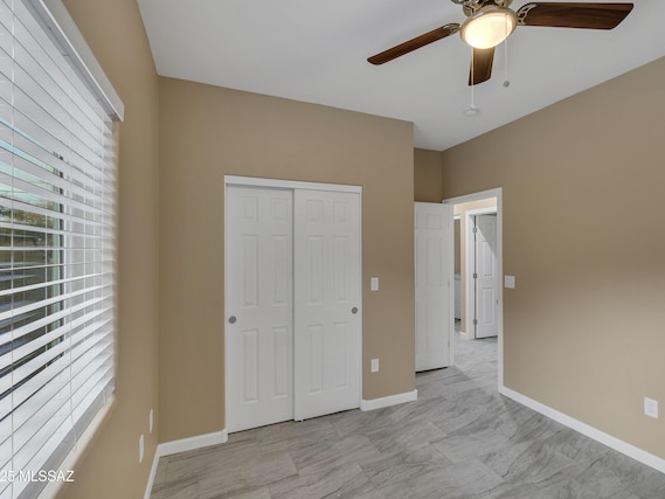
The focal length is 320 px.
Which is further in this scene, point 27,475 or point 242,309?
point 242,309

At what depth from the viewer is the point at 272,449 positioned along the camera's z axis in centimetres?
240

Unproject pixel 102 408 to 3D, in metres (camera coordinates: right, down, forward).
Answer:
(-0.83, 0.58, 1.21)

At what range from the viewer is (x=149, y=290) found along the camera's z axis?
6.68 feet

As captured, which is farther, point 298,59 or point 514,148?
point 514,148

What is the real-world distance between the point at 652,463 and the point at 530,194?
2.18 metres

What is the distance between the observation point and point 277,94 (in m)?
2.67

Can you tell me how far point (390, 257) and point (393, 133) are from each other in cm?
120

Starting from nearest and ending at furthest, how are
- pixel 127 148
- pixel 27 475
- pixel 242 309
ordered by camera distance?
pixel 27 475 → pixel 127 148 → pixel 242 309

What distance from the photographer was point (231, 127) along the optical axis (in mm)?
2588

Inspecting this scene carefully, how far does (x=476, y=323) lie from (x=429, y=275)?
1878 millimetres

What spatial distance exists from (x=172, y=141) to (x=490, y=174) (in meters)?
3.03

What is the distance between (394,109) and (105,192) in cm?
241

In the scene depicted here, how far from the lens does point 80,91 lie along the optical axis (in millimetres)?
1049

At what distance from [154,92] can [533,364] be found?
3794mm

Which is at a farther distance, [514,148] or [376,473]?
[514,148]

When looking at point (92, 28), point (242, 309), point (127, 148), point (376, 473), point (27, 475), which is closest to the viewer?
point (27, 475)

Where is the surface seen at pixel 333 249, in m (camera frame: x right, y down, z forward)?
(0.02, 0.00, 2.91)

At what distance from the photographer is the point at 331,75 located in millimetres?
2383

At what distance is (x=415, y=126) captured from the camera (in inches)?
131

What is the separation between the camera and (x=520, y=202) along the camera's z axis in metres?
3.08

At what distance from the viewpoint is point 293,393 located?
2777 mm

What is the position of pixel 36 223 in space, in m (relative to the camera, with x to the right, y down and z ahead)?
(-0.80, -0.07, 0.91)
